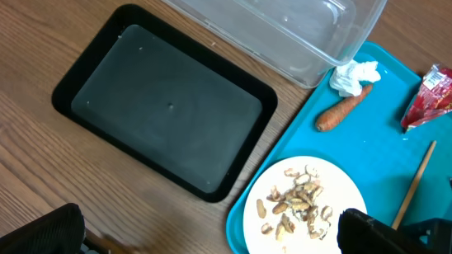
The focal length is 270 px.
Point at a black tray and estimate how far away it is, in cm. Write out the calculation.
Location: (149, 90)
Endpoints: (85, 50), (250, 151)
Size in the image = √((250 − 85)² + (151 − 50)²) = 193 px
True size ≈ 27.6 cm
Distance = focal length × true size ÷ size in the image = 270 × 27.6 ÷ 193 = 38.6 cm
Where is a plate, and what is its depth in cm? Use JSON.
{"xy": [314, 251], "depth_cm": 38.3}
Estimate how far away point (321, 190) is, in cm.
39.6
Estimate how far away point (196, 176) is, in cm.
38.8
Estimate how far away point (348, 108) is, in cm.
41.4
